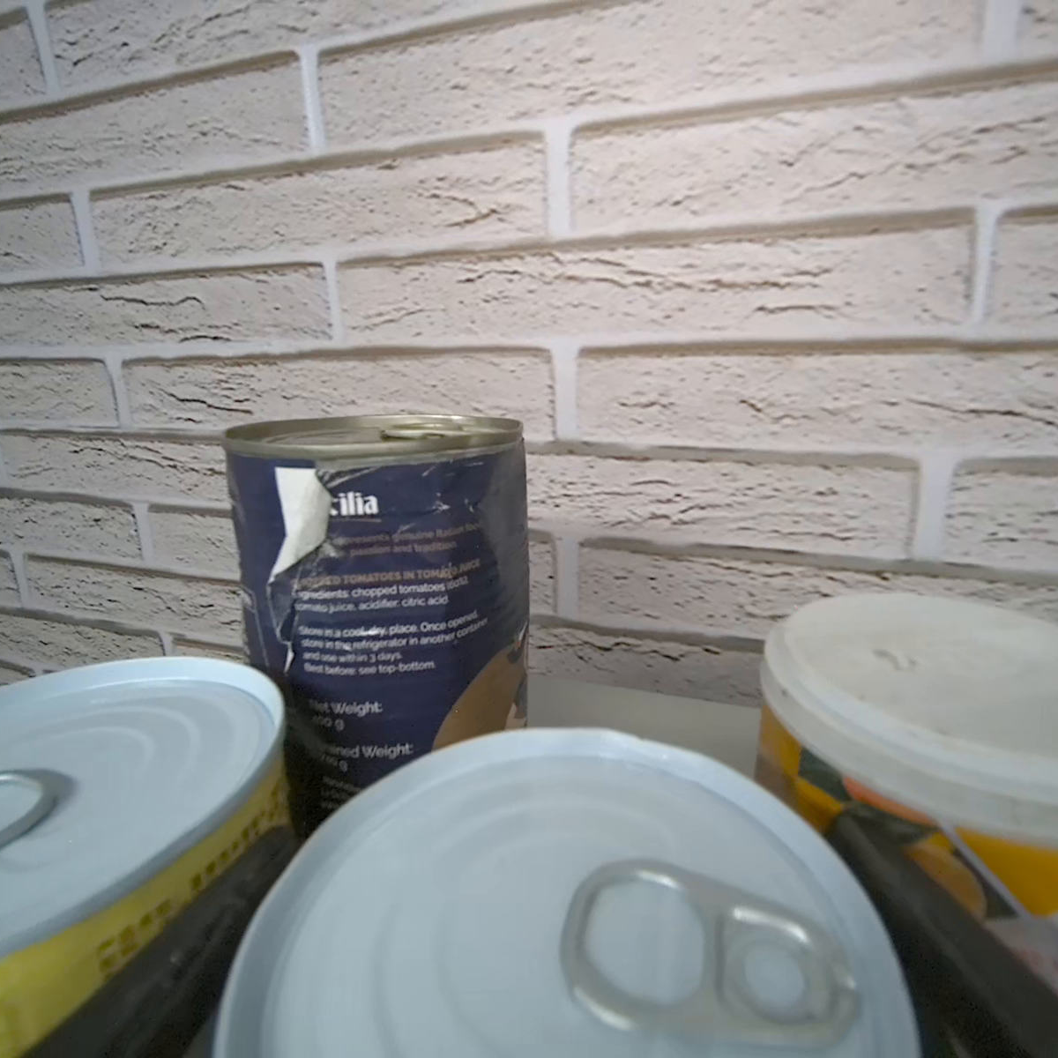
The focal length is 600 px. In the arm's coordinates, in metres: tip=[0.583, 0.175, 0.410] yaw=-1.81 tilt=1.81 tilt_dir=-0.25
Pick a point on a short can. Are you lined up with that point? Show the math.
Short can: pixel (488, 914)
Where the gripper would land, going straight down: (558, 855)
Gap right in the image ≈ -0.008 m
Gap up in the image ≈ -0.021 m
Image right, in the arm's axes = (cos(yaw), sin(yaw)) = (cos(-1.81), sin(-1.81)) = (-0.237, -0.972)
Image up, in the arm's axes = (-sin(yaw), cos(yaw)) = (0.972, -0.237)
Move = gap right × image right + gap up × image up = -0.008 × (-0.237, -0.972) + (-0.021) × (0.972, -0.237) = (-0.019, 0.013) m
Target = tip + move = (0.583, 0.175) + (-0.019, 0.013) = (0.564, 0.188) m
Distance to move = √((-0.019)² + 0.013²) = 0.023 m
Lined up (within 0.02 m)? 0.023 ≥ 0.02, so no
